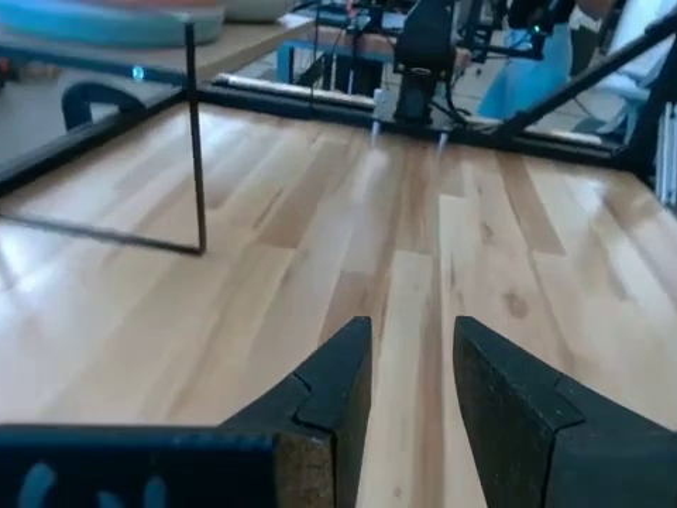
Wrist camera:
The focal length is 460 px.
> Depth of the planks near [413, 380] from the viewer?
11.9 inches
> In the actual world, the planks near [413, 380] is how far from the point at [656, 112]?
25.2 inches
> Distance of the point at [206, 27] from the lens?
15.7 inches
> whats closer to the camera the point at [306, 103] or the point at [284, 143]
the point at [284, 143]
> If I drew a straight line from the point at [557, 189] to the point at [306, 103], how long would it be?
16.2 inches
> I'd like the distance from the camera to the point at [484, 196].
22.1 inches
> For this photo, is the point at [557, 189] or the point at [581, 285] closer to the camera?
the point at [581, 285]
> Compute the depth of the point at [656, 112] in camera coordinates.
25.9 inches
